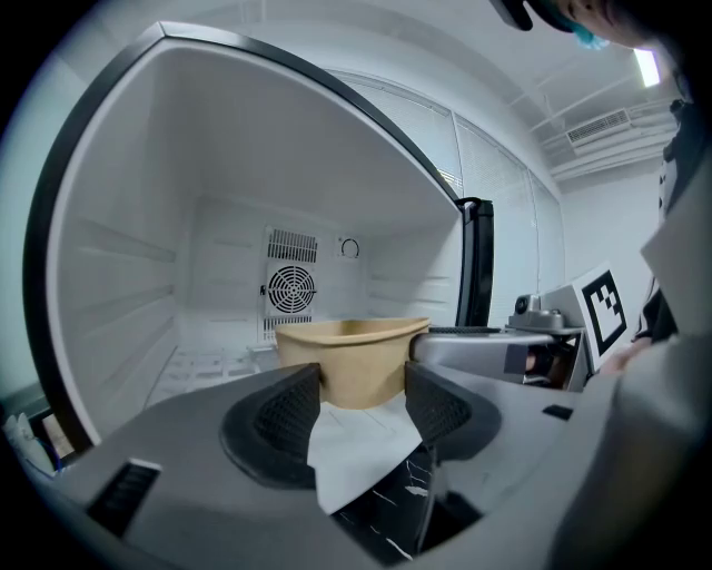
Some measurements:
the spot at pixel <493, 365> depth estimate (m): 0.08
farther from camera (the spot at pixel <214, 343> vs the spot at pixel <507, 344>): spot at pixel <214, 343>
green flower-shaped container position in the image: Not in frame
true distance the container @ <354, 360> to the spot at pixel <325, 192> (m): 0.21
